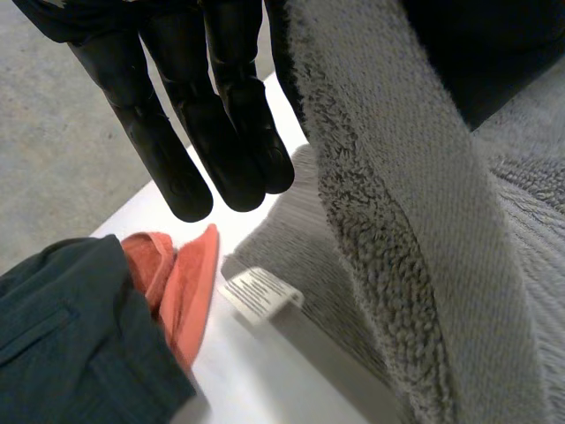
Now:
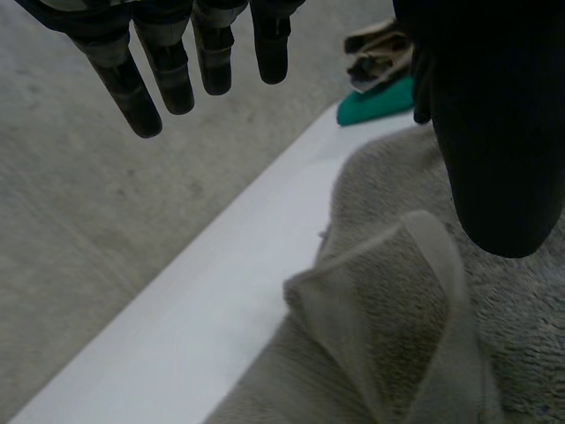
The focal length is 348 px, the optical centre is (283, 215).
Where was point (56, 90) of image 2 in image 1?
out of view
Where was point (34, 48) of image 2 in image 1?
out of view
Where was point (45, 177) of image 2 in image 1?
out of view
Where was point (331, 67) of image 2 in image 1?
out of view
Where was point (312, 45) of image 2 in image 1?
out of view
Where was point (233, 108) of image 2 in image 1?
out of view
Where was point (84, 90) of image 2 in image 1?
out of view
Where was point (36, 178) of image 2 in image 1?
out of view
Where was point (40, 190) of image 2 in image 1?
out of view
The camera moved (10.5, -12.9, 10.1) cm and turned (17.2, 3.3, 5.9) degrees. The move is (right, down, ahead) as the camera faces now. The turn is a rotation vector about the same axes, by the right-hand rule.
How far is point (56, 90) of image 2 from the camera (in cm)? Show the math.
Same point in image 1: out of view, so can't triangulate
Depth by eye ≈ 55.3 cm
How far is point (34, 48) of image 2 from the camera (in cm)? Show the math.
Same point in image 1: out of view, so can't triangulate
Depth by eye ≈ 53.9 cm
